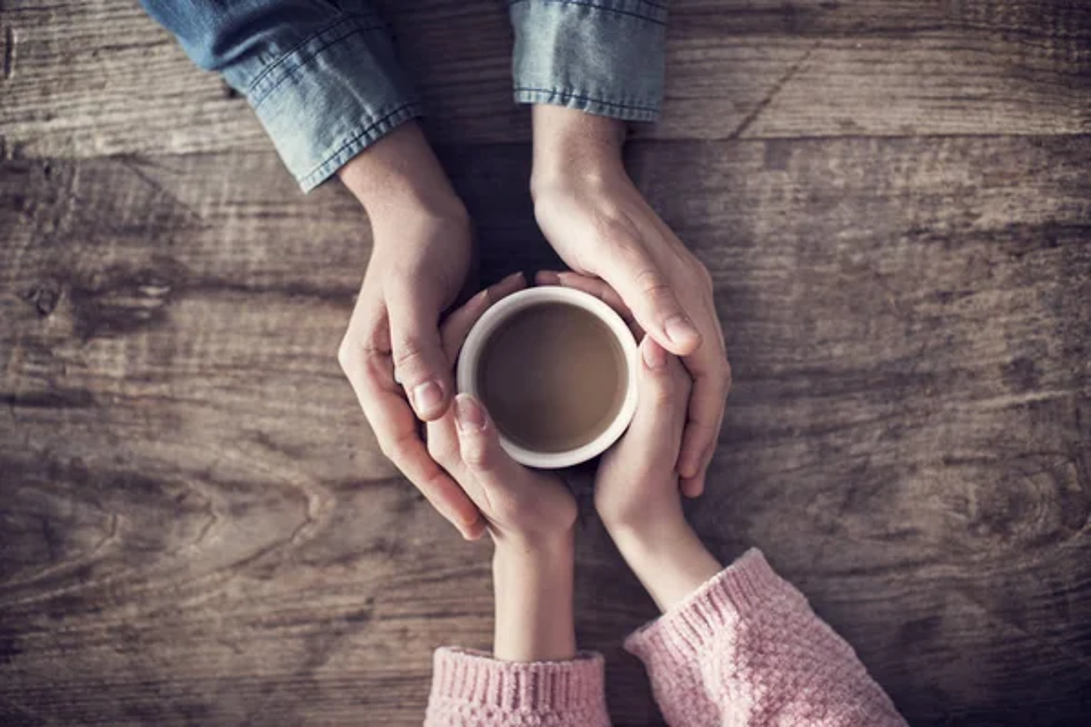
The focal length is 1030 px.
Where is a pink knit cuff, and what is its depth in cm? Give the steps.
Position in the image: (520, 686)
Edge pixels: (435, 677), (604, 695)
Apparent size = sqrt((604 - 435)^2 + (695 - 677)^2) = 170 px
Actual size ≈ 9.0 cm
Distance = focal length * actual size / apparent size = 1030 * 9.0 / 170 = 54.5 cm
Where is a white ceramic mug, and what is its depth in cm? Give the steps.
Position in the image: (553, 298)
Edge pixels: (504, 298), (608, 448)
Apparent size = sqrt((608 - 504)^2 + (448 - 298)^2) = 183 px
Actual size ≈ 9.1 cm
Distance = focal length * actual size / apparent size = 1030 * 9.1 / 183 = 51.2 cm
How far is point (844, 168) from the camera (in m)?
0.585
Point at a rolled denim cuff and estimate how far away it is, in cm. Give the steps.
Position in the image: (331, 97)
Edge pixels: (275, 144), (391, 44)
Apparent size = sqrt((391 - 275)^2 + (144 - 44)^2) = 153 px
Actual size ≈ 8.1 cm
Distance = focal length * actual size / apparent size = 1030 * 8.1 / 153 = 54.5 cm
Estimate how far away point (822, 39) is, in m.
0.586
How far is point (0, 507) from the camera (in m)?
0.597
